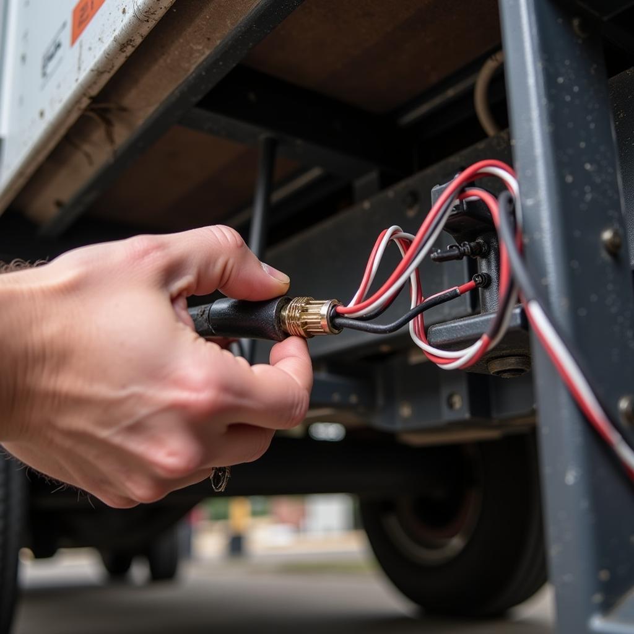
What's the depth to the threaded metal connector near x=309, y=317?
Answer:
The threaded metal connector near x=309, y=317 is at a depth of 727 mm.
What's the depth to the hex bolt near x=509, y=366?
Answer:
The hex bolt near x=509, y=366 is at a depth of 698 mm.
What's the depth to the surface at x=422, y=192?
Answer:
The surface at x=422, y=192 is at a depth of 1000 mm.
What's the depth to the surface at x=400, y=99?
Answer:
The surface at x=400, y=99 is at a depth of 1056 mm.
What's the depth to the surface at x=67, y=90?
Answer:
The surface at x=67, y=90 is at a depth of 953 mm.
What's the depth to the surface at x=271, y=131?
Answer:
The surface at x=271, y=131 is at a depth of 994 mm.
